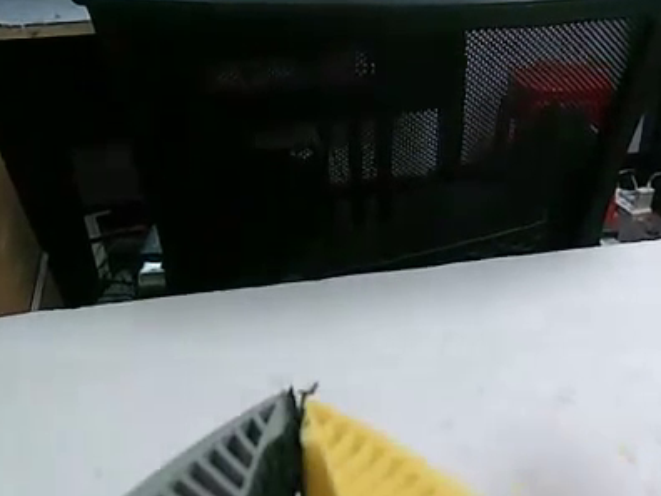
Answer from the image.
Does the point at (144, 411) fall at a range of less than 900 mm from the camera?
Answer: Yes.
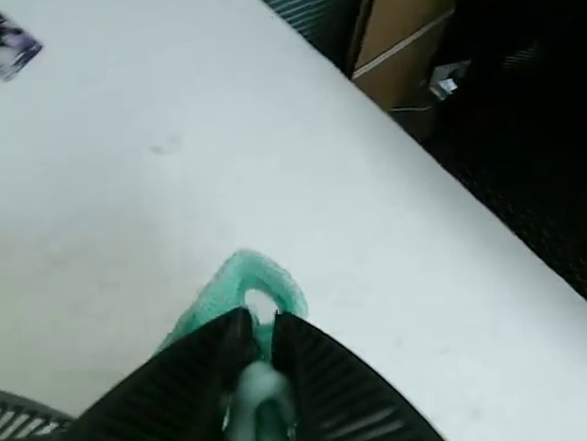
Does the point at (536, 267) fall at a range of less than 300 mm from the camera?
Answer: No.
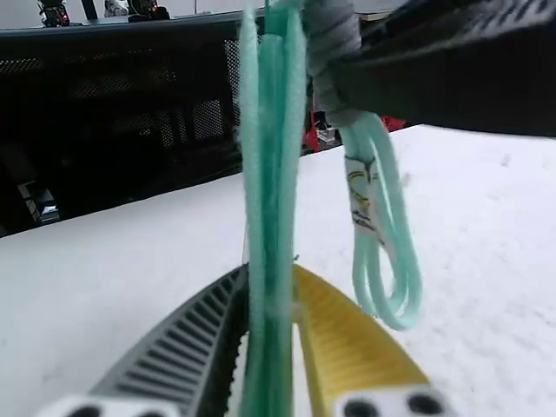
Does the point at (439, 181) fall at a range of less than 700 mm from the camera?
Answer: Yes.
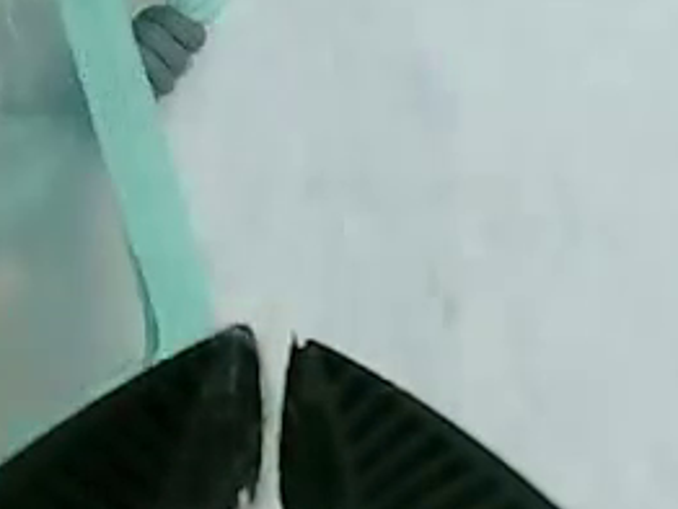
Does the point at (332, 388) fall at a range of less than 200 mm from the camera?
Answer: Yes.
